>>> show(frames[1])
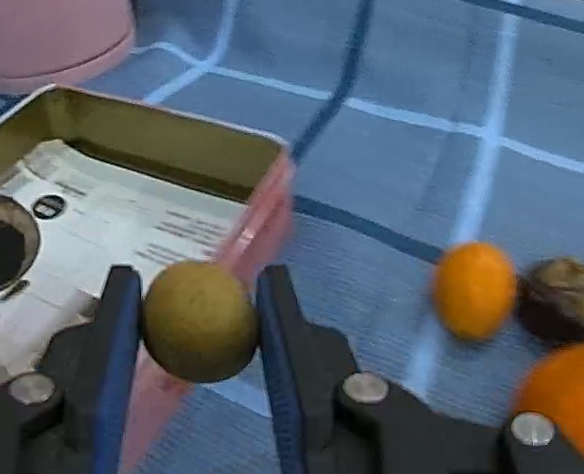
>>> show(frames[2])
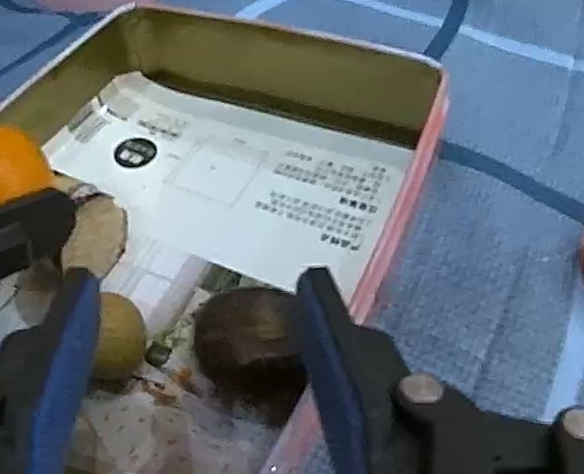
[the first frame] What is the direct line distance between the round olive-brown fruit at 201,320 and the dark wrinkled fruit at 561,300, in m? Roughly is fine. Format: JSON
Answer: {"estimate_m": 0.17}
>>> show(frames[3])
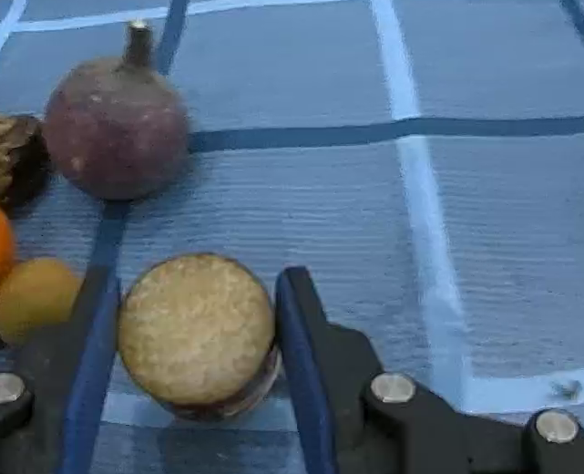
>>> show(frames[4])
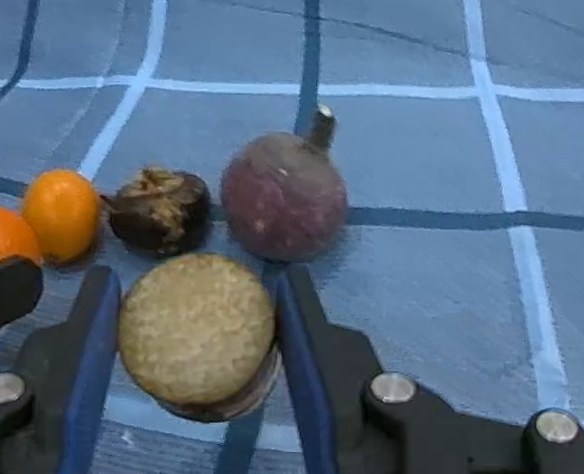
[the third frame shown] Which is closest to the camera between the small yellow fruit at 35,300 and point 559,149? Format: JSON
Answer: {"estimate": "small yellow fruit at 35,300"}
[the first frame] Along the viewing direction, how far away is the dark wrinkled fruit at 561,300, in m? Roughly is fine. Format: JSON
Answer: {"estimate_m": 0.21}
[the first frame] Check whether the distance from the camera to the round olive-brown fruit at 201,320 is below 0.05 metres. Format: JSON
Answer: {"estimate": false}
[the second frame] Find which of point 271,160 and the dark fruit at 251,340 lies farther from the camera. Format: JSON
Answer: {"estimate": "point 271,160"}
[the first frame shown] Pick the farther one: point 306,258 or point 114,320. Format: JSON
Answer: {"estimate": "point 306,258"}
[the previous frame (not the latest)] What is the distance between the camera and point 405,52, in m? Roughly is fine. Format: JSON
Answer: {"estimate_m": 0.23}
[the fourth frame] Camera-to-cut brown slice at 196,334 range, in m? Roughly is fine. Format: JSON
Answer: {"estimate_m": 0.11}
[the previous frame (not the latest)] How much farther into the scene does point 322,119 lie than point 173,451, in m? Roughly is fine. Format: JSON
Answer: {"estimate_m": 0.07}
